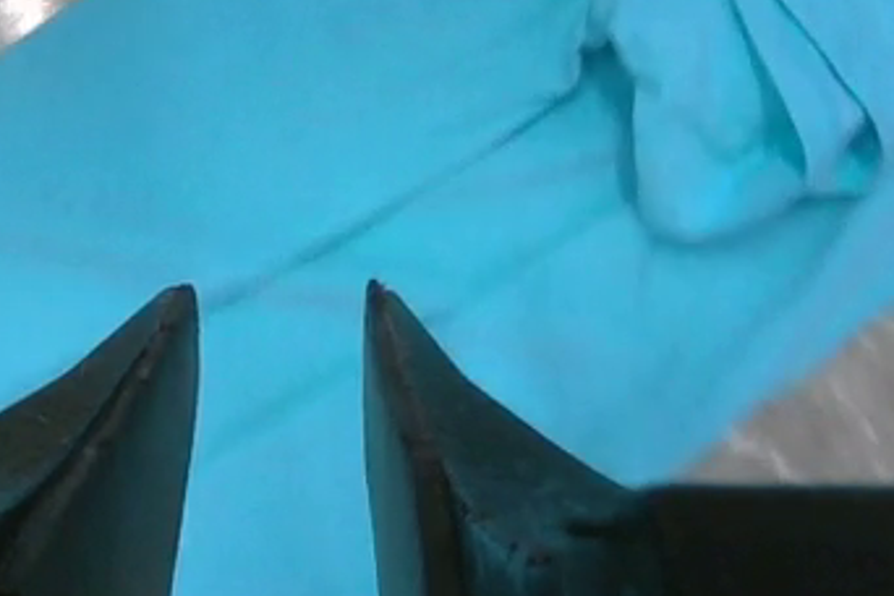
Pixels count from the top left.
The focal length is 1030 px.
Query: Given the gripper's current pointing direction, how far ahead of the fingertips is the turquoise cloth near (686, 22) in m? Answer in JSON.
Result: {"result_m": 0.146}
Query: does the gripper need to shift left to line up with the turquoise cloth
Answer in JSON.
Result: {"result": false}
